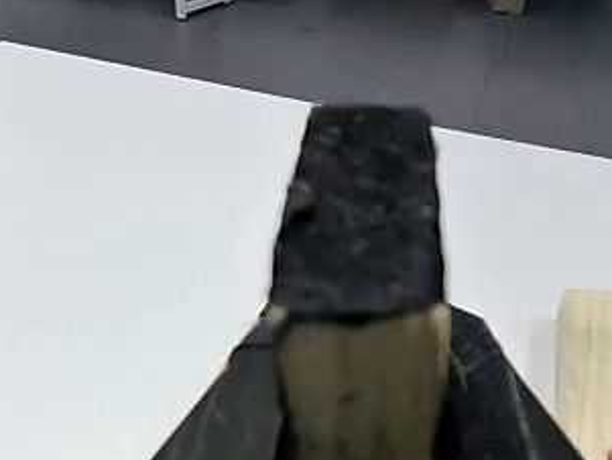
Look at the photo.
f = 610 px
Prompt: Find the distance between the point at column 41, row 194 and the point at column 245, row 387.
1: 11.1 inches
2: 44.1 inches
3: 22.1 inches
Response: 1: 11.1 inches

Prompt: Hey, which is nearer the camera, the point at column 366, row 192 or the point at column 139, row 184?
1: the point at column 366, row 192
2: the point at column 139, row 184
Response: 1: the point at column 366, row 192

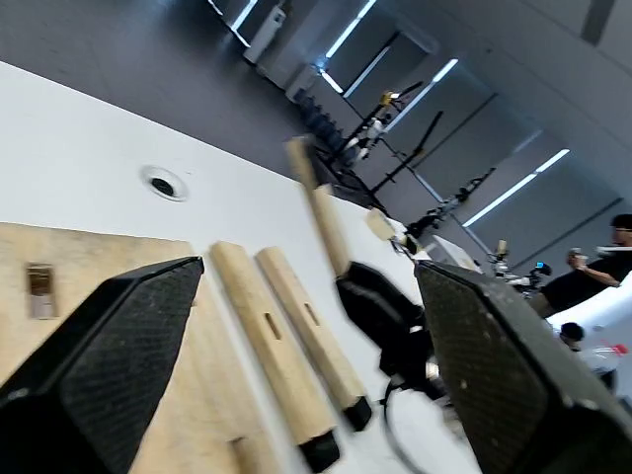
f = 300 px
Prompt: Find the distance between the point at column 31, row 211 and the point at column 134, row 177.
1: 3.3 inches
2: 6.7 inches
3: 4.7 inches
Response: 3: 4.7 inches

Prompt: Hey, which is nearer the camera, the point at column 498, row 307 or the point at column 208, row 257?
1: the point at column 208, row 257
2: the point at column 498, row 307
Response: 2: the point at column 498, row 307

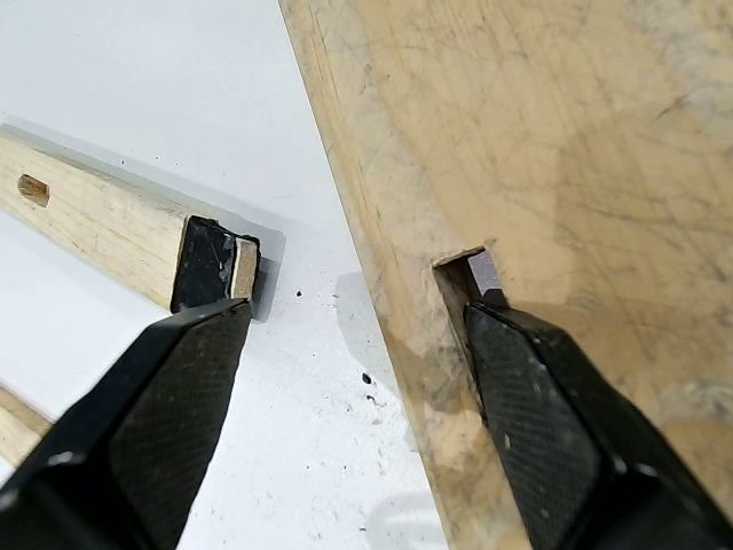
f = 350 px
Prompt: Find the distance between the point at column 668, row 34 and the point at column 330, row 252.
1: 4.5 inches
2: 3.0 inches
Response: 1: 4.5 inches

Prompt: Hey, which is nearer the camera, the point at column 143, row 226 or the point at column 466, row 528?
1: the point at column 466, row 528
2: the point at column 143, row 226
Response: 1: the point at column 466, row 528

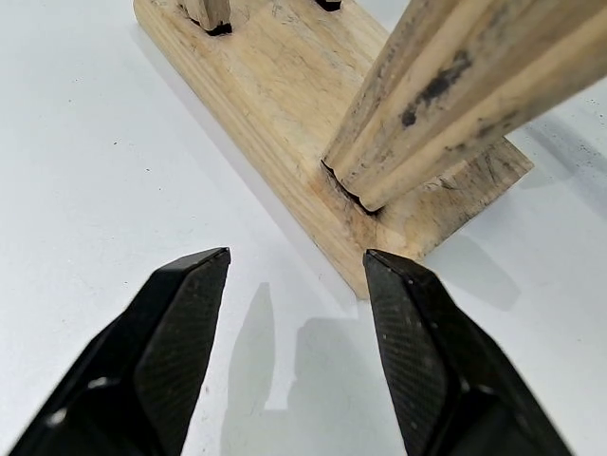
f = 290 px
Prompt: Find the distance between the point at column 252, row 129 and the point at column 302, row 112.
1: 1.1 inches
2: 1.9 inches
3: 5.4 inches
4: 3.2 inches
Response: 1: 1.1 inches

